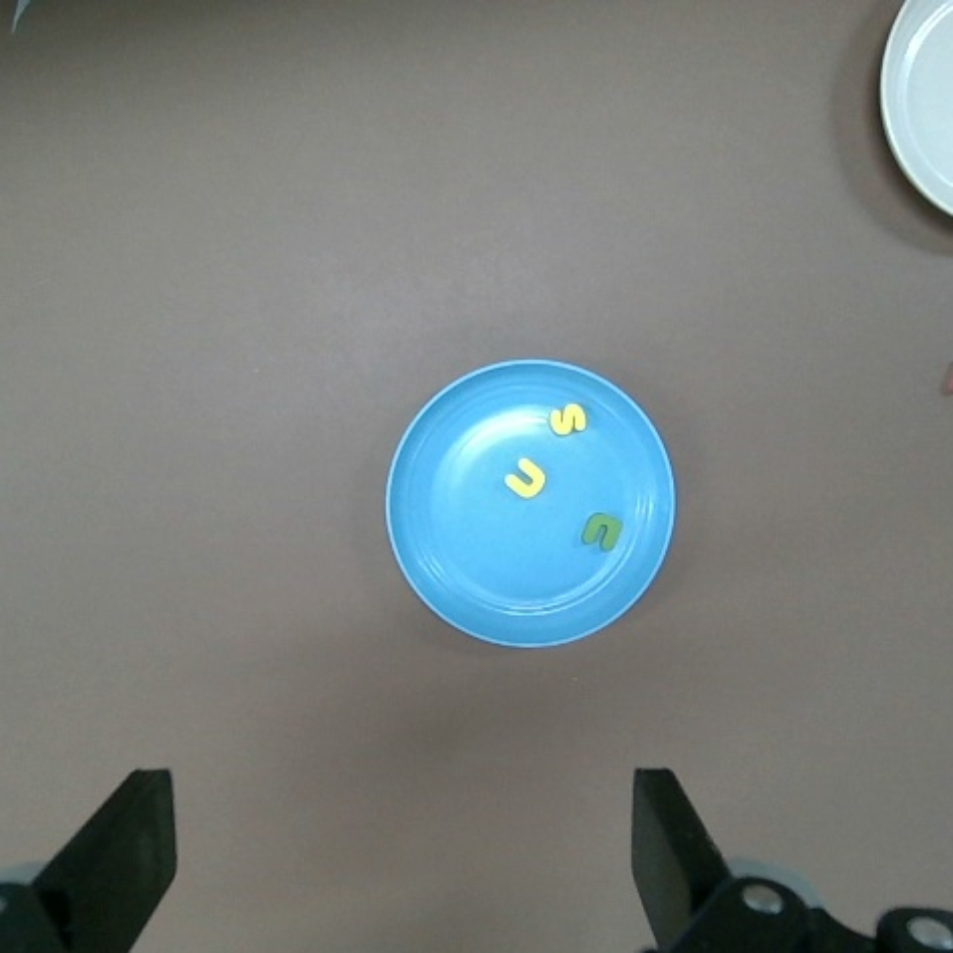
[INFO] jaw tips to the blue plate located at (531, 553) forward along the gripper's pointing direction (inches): 15
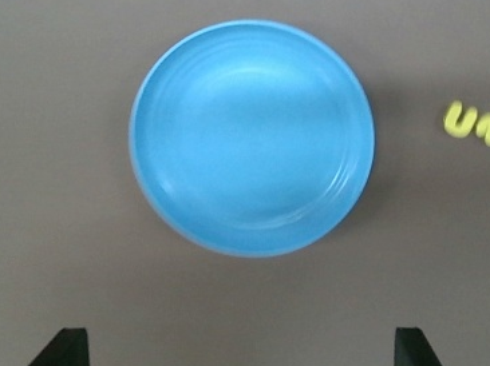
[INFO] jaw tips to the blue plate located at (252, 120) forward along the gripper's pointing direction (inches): 11
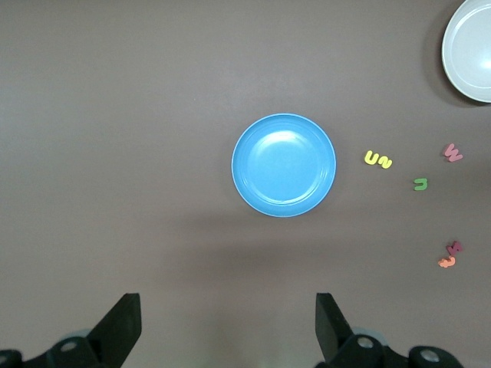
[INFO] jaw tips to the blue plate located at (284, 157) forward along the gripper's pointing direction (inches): 17
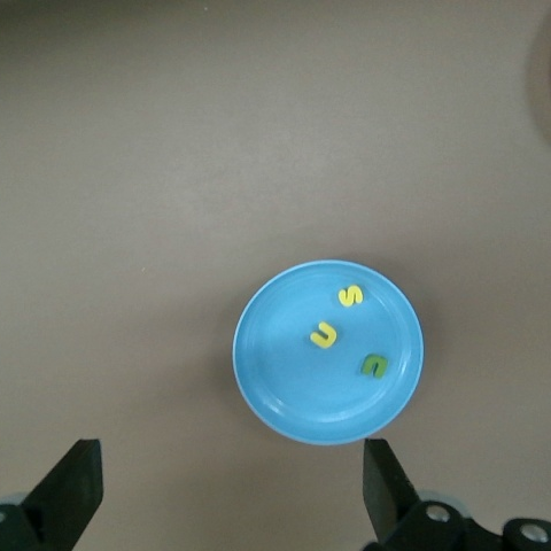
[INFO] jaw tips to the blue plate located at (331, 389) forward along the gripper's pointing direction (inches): 12
